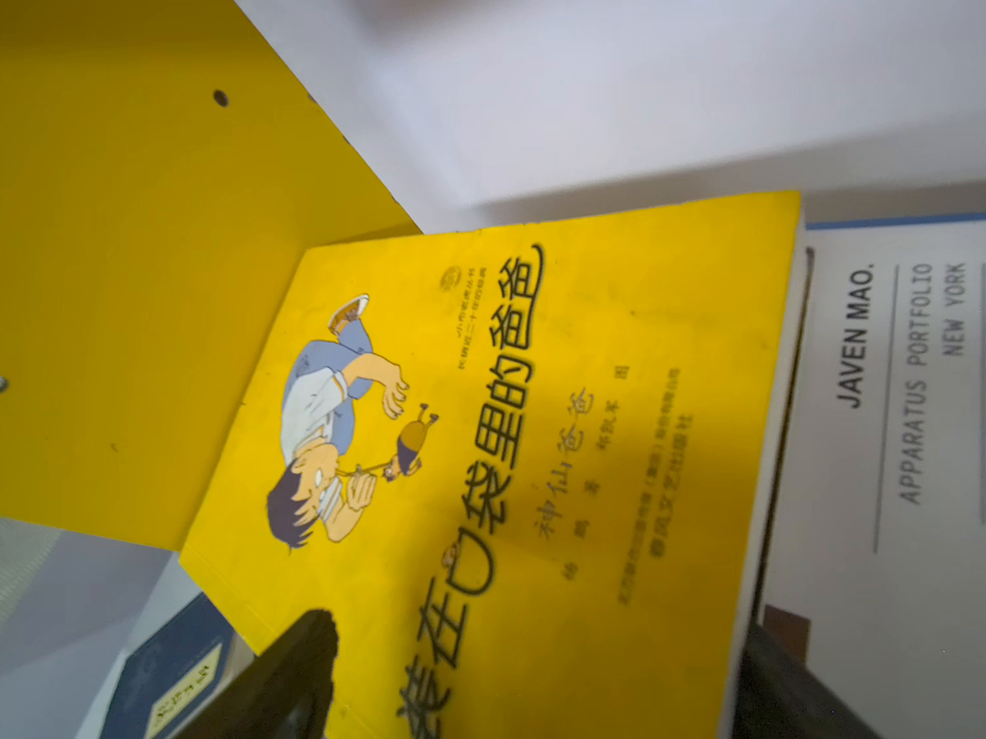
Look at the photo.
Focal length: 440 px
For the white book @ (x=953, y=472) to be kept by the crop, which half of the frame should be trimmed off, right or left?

Left.

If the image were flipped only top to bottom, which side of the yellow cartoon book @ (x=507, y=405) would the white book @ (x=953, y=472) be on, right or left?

Right.

